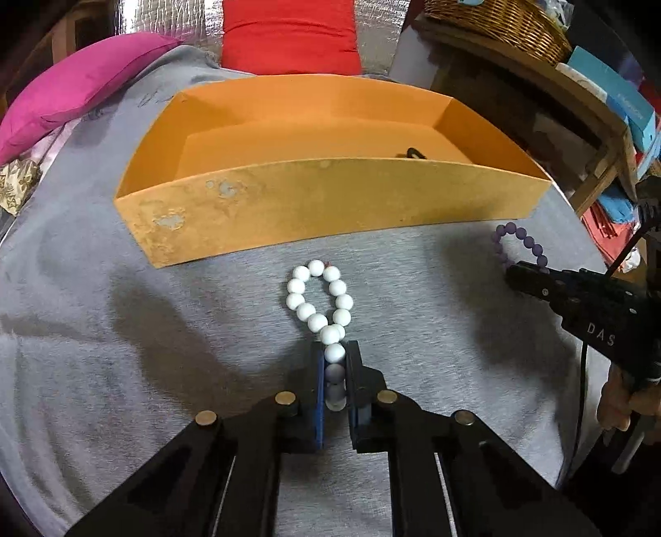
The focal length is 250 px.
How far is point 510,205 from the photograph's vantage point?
0.189 m

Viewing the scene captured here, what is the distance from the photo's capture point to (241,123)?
0.240 m

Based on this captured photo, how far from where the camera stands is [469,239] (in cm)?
18.5

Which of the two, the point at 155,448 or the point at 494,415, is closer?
the point at 155,448

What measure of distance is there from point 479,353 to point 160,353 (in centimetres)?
18.8

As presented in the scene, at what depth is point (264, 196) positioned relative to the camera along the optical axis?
121mm

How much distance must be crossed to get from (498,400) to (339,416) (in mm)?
101

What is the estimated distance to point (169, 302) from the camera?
130 mm

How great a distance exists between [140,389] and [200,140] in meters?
0.248

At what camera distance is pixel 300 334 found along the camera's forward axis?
0.131m

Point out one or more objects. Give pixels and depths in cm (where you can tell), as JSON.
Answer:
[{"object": "wicker basket", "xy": [500, 24]}, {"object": "orange box", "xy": [330, 206], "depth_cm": 14.1}, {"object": "purple bracelet", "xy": [520, 244]}, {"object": "white bead bracelet", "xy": [320, 301]}]

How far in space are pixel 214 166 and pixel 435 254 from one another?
199 millimetres

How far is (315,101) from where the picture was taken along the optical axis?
24.1cm

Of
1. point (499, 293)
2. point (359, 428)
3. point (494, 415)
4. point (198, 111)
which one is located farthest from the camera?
point (198, 111)

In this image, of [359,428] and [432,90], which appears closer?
[359,428]

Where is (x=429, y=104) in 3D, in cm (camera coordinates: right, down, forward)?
(13.8, -25.1, 27.0)

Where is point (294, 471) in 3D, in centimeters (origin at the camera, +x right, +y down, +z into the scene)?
(-1.7, 8.8, 9.4)

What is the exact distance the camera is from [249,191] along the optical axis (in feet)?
0.377
